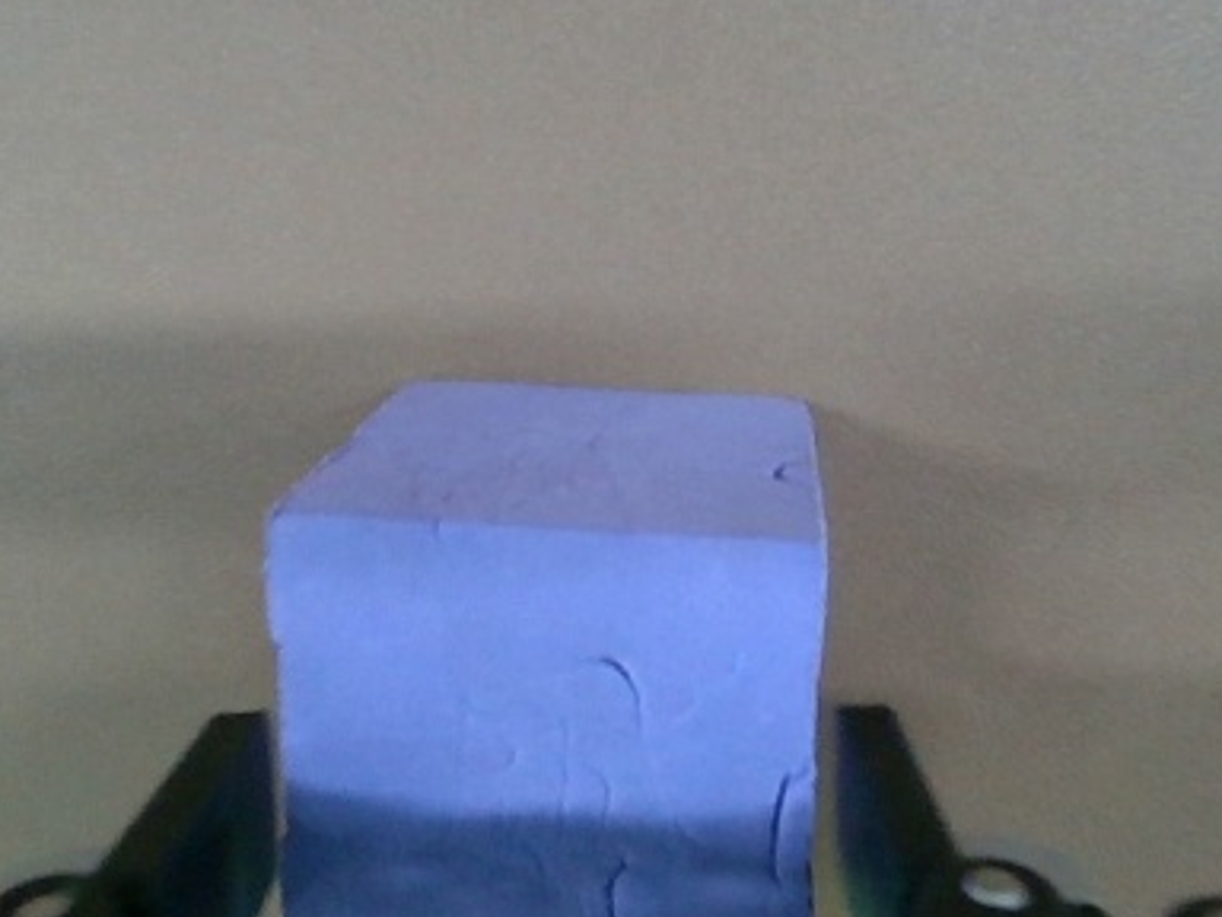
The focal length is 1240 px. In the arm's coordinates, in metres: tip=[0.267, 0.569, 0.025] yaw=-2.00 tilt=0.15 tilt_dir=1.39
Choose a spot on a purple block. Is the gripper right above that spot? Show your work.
Purple block: at (552, 708)
Where the gripper would land: (557, 746)
Gap right in the picture ~ 0.007 m
Gap up in the picture ~ 0.022 m
Picture right, in the arm's axes = (cos(yaw), sin(yaw)) = (cos(-2.00), sin(-2.00)) = (-0.416, -0.909)
Picture up, in the arm's axes = (-sin(yaw), cos(yaw)) = (0.909, -0.416)
Move = gap right * picture right + gap up * picture up = 0.007 * (-0.416, -0.909) + 0.022 * (0.909, -0.416) = (0.017, -0.016) m
Goal = tip + move = (0.267, 0.569) + (0.017, -0.016) = (0.284, 0.553) m
Distance to move = sqrt(0.017**2 + (-0.016)**2) = 0.023 m
Lined up (within 0.02 m)? 0.023 >= 0.02, so no
